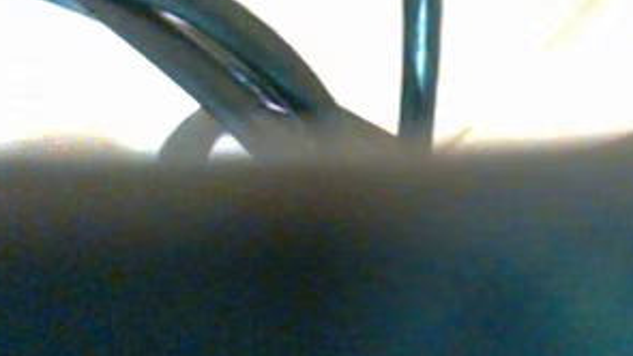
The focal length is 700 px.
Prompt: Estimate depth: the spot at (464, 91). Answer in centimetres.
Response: 71.5 centimetres

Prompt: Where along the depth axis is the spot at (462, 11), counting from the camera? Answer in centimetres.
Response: 54.0 centimetres

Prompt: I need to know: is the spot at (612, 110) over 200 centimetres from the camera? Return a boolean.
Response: False

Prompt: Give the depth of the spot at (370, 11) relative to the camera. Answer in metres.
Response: 0.445 metres

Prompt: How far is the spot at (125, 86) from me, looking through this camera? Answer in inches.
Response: 14.0 inches

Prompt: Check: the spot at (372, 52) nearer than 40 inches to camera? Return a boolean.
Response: True

